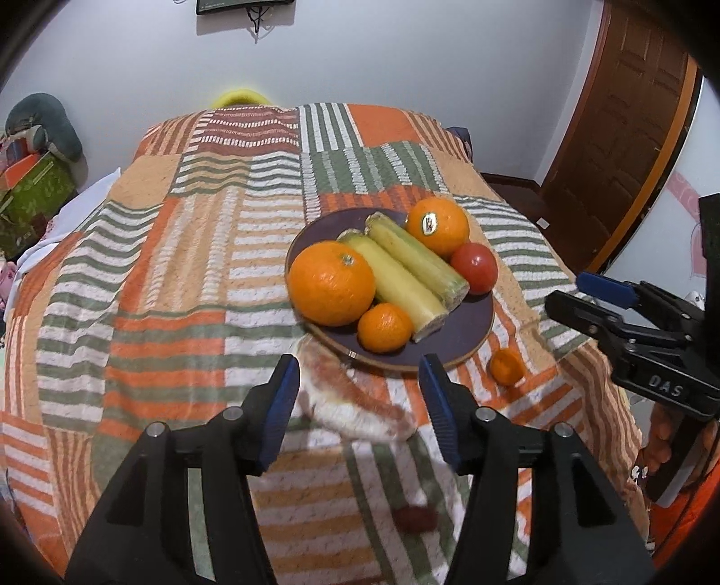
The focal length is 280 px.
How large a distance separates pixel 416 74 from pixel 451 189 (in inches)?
42.98

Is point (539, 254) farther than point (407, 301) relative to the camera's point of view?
Yes

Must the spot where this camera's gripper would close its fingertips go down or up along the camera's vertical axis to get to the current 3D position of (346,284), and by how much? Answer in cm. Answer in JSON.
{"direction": "up", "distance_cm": 3.8}

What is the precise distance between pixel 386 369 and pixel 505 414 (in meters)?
0.108

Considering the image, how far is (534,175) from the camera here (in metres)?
1.762

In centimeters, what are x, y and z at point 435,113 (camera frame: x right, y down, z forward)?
(39.7, -94.1, 122.1)

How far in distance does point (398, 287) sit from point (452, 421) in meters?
0.140

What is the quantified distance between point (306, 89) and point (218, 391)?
1266 mm

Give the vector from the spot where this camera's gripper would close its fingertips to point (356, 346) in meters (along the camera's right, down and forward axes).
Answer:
(-0.003, 0.005, 0.060)

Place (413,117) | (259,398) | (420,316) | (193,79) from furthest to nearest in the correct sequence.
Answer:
(193,79) → (413,117) → (420,316) → (259,398)

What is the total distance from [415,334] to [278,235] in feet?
0.556

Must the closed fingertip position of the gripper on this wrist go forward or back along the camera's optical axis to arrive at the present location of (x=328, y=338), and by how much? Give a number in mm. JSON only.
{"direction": "forward", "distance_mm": 55}

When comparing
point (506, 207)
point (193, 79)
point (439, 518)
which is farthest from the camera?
point (193, 79)

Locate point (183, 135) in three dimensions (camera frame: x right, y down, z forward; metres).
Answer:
(-0.302, -0.264, 0.345)

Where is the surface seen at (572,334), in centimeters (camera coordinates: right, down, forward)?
(24.2, 5.1, 24.7)

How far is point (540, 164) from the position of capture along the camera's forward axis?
1672 mm

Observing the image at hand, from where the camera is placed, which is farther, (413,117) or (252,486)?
(413,117)

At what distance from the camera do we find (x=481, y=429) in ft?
0.224

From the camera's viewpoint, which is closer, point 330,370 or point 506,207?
point 330,370

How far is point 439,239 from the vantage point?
0.245 metres

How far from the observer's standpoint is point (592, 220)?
4.442ft

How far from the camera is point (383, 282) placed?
0.699 ft

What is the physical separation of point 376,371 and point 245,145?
404mm

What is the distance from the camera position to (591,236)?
138.5 centimetres

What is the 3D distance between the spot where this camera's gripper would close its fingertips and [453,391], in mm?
53

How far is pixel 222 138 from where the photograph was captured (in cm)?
36.5

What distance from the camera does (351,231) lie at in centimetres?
24.2
